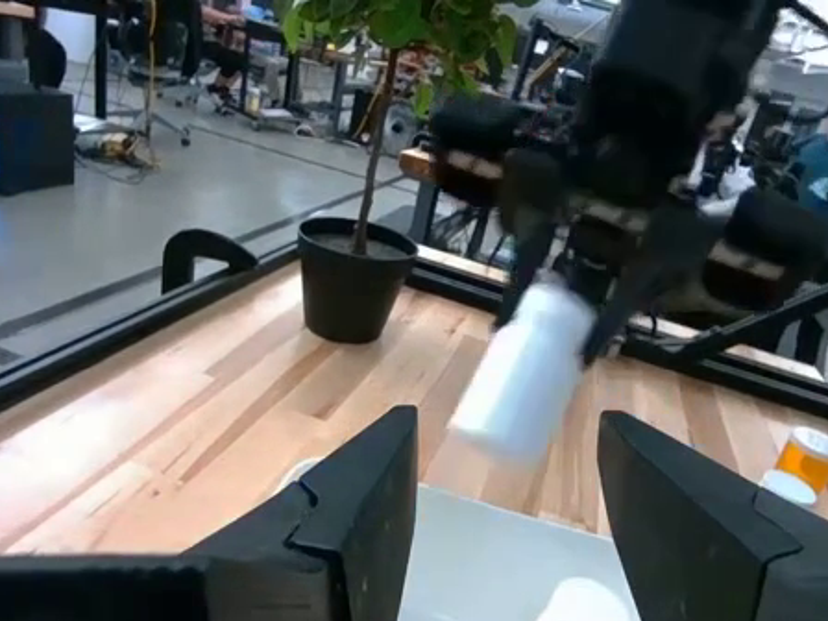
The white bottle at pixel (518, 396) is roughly 4.3 cm across.
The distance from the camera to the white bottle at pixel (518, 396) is 24.8 cm.
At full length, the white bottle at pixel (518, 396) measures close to 7.7 cm.
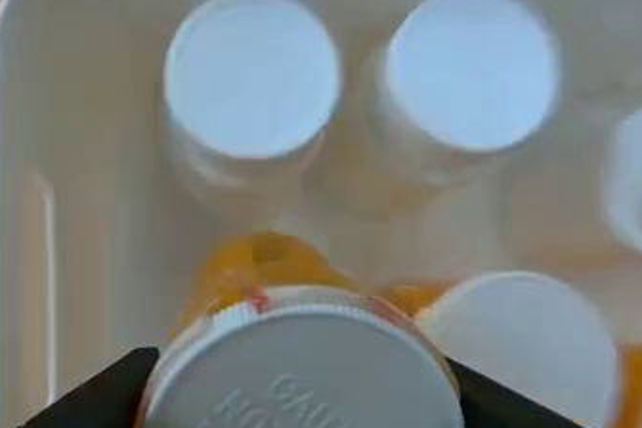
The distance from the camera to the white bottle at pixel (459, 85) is 13.3 cm.
